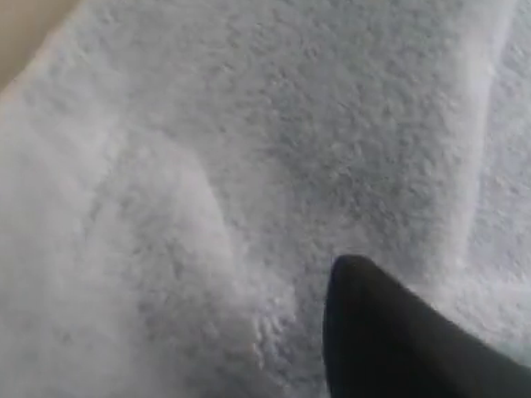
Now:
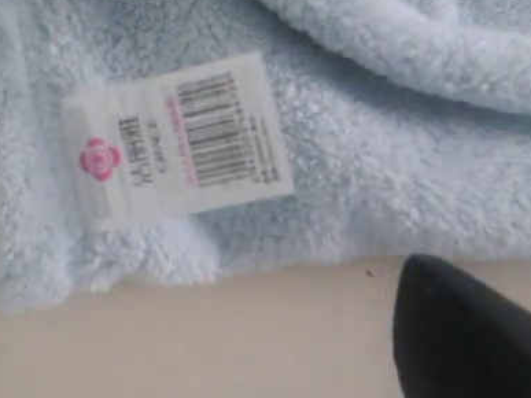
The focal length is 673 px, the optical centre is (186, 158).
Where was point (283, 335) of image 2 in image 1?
out of view
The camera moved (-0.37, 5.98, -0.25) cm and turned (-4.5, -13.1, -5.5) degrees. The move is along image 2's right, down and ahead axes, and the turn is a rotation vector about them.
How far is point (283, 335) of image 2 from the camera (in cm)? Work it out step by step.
Match in image 1: out of view, so can't triangulate
Depth ~ 19.8 cm
